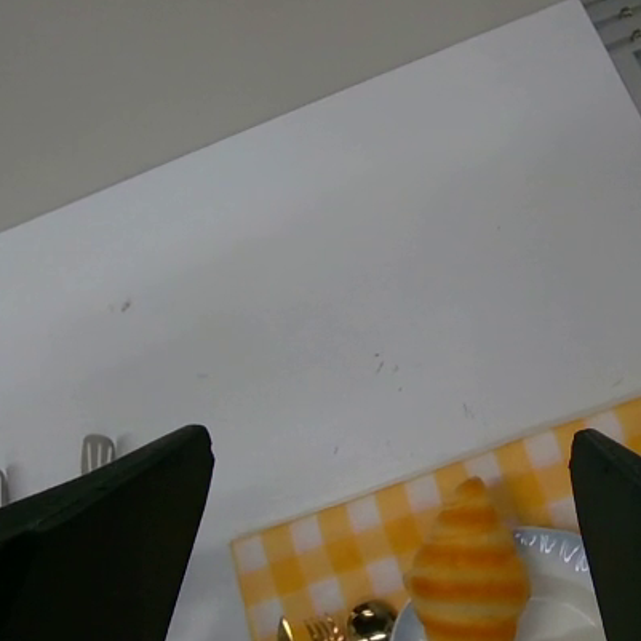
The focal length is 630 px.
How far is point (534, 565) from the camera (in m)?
0.44
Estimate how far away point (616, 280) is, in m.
0.52
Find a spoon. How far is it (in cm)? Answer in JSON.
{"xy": [371, 621], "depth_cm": 47.4}
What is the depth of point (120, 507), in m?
0.11
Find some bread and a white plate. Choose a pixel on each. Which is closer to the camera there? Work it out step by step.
Bread: pixel (467, 581), depth: about 40.0 cm
White plate: pixel (560, 622), depth: about 45.1 cm
Compare the depths: 40.0 < 45.1
Answer: bread
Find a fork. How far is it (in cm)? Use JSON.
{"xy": [325, 630], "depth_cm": 48.8}
